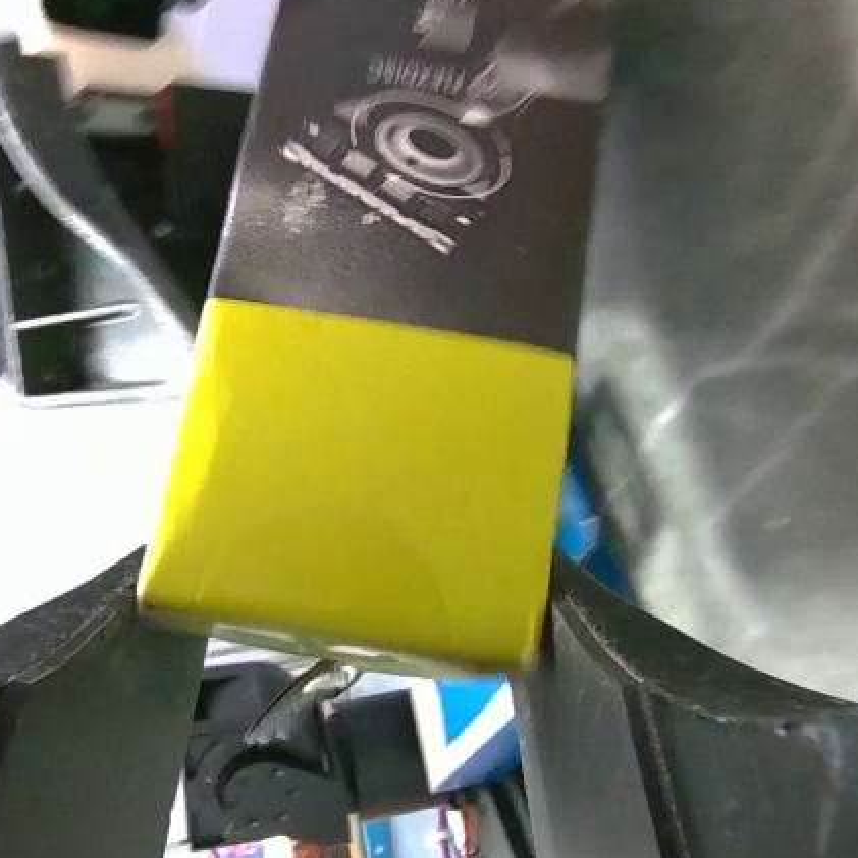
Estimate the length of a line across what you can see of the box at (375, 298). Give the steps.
Actual size ≈ 5.4 cm
Opposite edges: (214, 277), (577, 325)
Size in pixels = √((577 - 214)² + (325 - 277)²) = 366 px
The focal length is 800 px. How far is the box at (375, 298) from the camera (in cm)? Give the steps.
Depth = focal length · actual size / size in pixels = 800 · 5.4 / 366 = 11.8 cm
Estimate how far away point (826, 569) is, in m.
0.159
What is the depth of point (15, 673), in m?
0.075
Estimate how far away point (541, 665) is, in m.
0.081
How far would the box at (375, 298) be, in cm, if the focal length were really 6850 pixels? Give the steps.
Depth = focal length · actual size / size in pixels = 6850 · 5.4 / 366 = 101.1 cm
